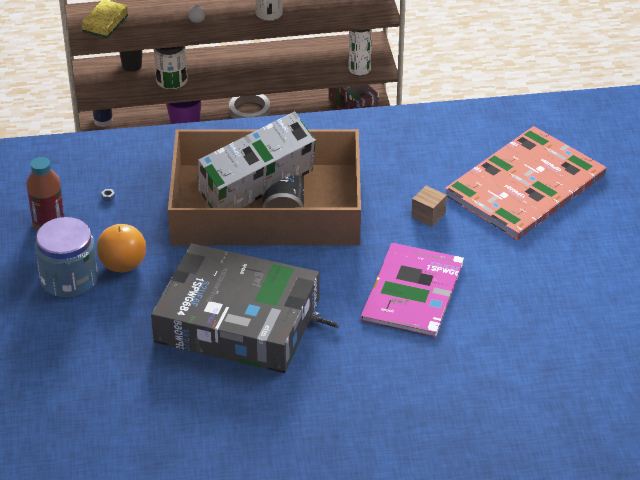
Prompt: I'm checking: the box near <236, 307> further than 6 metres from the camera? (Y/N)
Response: N.

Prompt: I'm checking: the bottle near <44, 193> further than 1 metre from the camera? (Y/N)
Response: Y.

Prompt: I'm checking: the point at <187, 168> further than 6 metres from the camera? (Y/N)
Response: N.

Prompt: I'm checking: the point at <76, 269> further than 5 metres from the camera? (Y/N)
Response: N.

